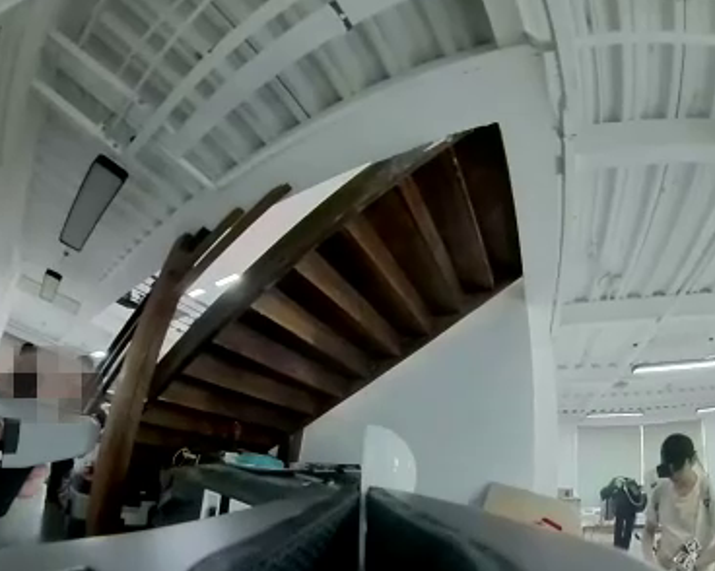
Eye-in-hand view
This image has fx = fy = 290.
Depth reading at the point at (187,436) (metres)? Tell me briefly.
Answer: Around 1.75m.
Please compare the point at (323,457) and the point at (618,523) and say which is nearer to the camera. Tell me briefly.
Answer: Closer: the point at (323,457)
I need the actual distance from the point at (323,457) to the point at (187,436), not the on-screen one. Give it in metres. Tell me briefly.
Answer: Close to 1.03m.
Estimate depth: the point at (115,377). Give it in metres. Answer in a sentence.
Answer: I'd say 1.68m.
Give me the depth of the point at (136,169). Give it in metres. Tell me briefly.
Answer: 1.62m.
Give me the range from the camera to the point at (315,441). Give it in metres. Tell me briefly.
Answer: Looks like 2.09m.
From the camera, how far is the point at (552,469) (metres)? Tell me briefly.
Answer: 1.65m, roughly.
